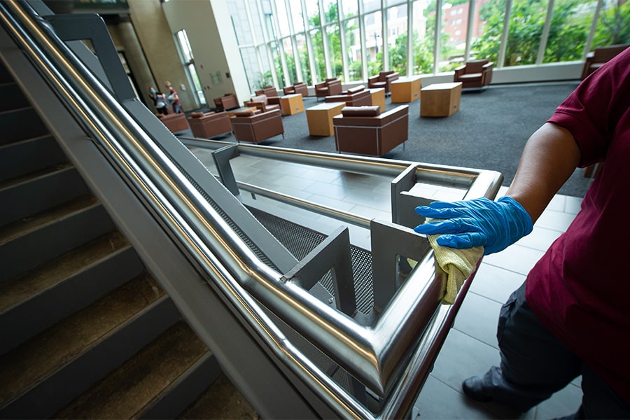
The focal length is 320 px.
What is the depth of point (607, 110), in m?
0.747
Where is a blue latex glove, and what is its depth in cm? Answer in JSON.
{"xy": [476, 223], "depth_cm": 62.4}
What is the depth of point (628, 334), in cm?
67.7
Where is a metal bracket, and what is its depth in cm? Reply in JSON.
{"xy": [393, 257], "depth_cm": 61.7}
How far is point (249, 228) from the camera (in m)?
0.898
